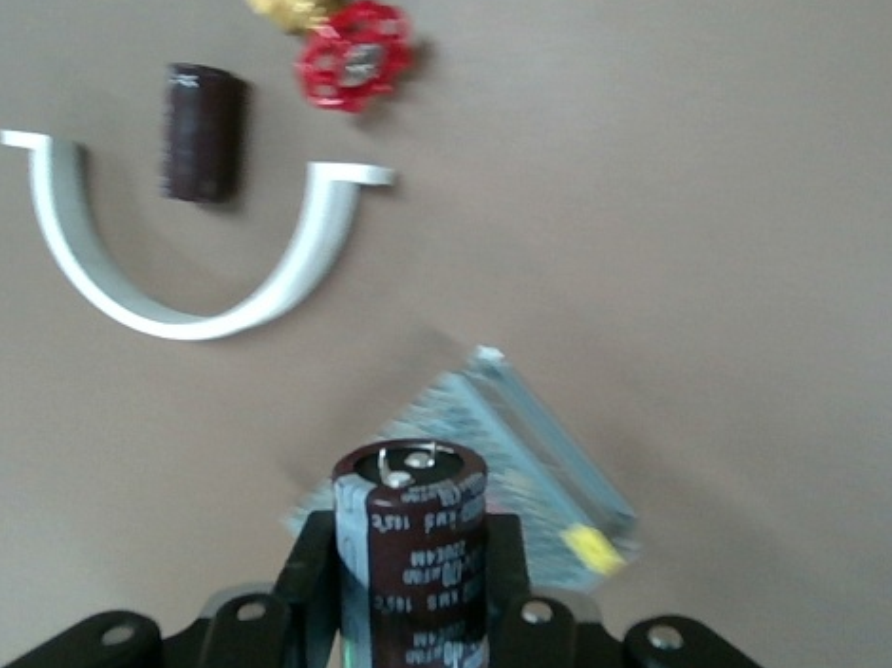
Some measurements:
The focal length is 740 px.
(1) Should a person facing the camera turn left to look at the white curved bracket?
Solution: no
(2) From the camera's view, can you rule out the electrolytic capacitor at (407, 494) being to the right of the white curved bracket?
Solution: no
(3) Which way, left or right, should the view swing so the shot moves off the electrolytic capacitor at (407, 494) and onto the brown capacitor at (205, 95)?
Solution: left
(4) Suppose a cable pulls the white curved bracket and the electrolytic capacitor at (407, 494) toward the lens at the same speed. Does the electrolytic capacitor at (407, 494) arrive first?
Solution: yes
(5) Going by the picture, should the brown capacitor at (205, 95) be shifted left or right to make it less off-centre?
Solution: right
